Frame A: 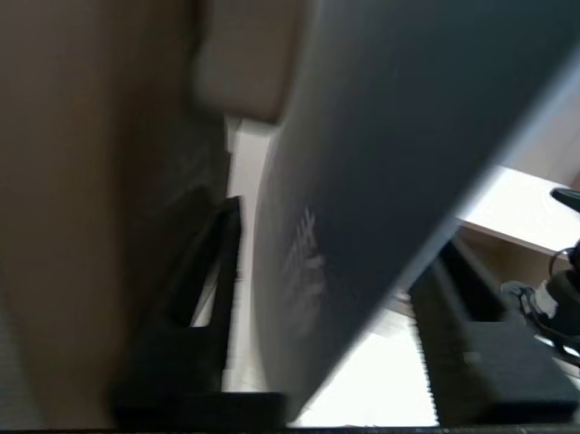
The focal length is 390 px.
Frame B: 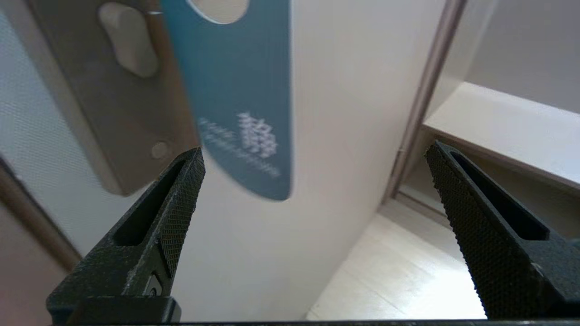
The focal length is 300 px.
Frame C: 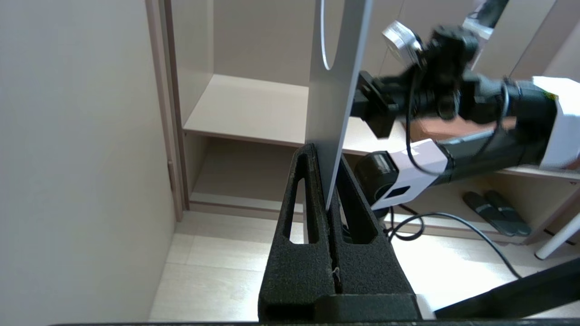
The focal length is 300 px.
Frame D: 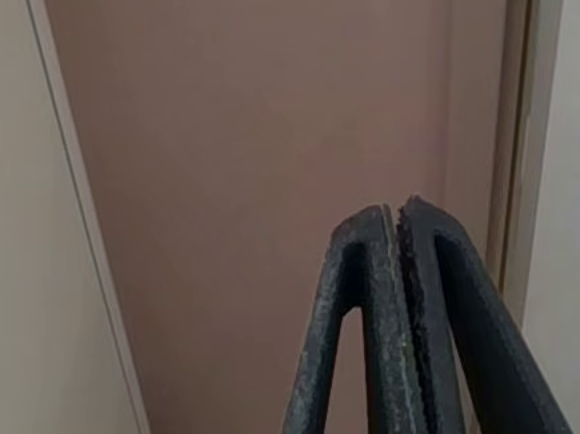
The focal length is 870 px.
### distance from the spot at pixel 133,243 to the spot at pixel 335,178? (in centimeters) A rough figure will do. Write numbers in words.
seventeen centimetres

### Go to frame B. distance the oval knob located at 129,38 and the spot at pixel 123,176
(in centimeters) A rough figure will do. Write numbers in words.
ten centimetres

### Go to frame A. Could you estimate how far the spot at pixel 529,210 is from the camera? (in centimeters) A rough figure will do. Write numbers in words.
one hundred eighteen centimetres

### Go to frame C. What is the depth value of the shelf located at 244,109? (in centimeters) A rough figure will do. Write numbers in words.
one hundred twelve centimetres

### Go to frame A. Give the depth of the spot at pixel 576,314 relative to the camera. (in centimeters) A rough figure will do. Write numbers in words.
fifty-eight centimetres

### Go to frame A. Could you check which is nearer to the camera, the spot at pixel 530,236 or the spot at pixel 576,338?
the spot at pixel 576,338

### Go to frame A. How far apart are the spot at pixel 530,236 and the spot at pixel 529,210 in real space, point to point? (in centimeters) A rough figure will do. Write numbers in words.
sixteen centimetres

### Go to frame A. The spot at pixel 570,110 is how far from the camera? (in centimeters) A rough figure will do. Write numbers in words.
one hundred twenty-five centimetres

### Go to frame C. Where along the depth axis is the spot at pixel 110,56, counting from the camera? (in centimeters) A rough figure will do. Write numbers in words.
fifty-five centimetres

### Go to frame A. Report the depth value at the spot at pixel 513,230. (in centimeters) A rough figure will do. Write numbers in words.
one hundred seven centimetres

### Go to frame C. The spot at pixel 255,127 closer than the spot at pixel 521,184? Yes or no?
yes

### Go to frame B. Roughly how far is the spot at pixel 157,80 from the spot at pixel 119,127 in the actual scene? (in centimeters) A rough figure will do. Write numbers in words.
four centimetres

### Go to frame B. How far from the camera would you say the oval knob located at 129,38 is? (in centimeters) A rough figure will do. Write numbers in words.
eighteen centimetres

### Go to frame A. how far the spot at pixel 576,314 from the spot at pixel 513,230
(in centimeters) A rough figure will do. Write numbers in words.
fifty-three centimetres

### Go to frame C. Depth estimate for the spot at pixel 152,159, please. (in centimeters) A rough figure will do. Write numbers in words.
eighty-one centimetres

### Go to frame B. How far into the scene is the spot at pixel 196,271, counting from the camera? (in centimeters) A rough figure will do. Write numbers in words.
thirty-seven centimetres

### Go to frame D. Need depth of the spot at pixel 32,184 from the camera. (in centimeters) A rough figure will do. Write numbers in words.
forty-six centimetres

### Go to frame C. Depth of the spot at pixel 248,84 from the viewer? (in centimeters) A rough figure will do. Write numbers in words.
one hundred twenty-nine centimetres

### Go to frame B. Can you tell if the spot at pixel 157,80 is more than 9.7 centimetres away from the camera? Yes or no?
yes

